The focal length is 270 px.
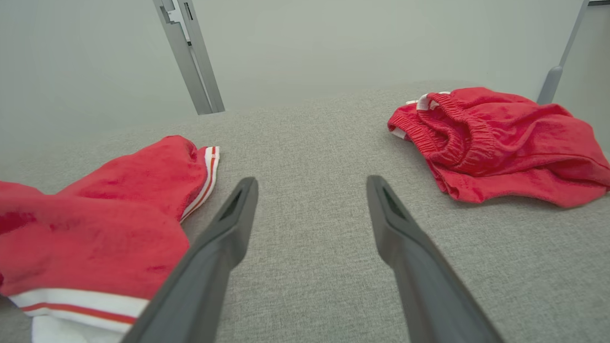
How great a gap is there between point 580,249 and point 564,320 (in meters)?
0.062

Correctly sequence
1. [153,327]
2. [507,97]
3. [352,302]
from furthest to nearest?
[507,97] > [352,302] > [153,327]

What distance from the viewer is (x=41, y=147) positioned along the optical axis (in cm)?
39.5

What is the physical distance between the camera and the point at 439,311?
6.2 cm

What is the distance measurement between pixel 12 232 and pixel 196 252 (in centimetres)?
19.2

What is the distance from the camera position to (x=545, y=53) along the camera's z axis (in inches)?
28.92

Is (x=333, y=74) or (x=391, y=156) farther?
(x=333, y=74)

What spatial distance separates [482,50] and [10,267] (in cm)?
94.3

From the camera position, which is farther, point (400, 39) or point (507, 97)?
point (400, 39)

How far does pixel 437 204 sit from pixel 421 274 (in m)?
0.175

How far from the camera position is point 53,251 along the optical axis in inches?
6.37

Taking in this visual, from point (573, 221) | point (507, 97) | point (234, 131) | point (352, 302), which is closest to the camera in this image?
point (352, 302)

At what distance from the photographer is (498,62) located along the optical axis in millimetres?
738

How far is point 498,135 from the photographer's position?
0.739 feet

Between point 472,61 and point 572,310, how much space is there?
74.8 cm

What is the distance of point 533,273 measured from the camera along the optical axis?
178mm

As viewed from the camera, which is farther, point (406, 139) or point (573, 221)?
point (406, 139)

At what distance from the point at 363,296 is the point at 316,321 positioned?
33mm

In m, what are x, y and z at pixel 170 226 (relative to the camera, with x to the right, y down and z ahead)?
(-0.086, 0.036, 0.172)

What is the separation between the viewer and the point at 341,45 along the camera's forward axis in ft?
2.176

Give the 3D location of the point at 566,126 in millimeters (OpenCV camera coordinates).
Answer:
(213, -37, 216)

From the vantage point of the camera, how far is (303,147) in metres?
0.307

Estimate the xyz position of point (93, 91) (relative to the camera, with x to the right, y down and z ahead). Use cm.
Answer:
(-53.5, -20.2, 65.5)
